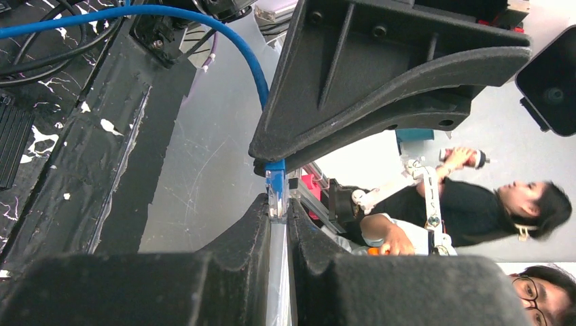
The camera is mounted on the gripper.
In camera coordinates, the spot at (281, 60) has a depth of 13.2 cm.
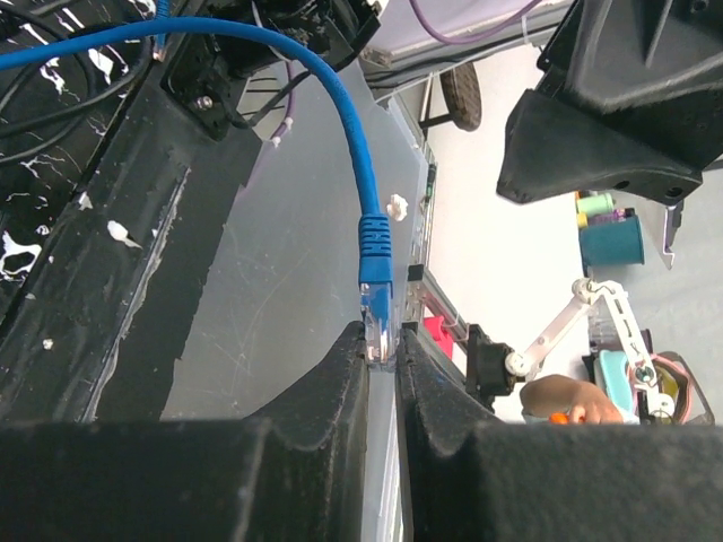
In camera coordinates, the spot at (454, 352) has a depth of 100.8 cm.
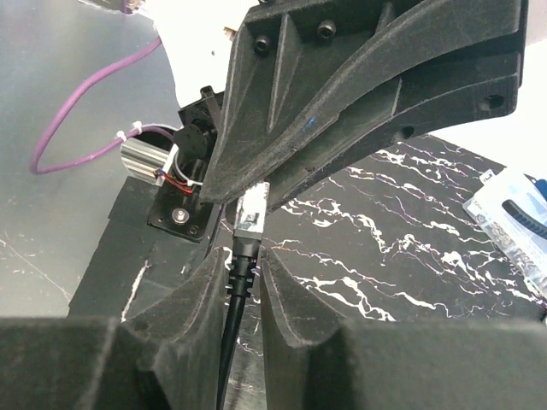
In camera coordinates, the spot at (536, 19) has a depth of 14.2 cm.
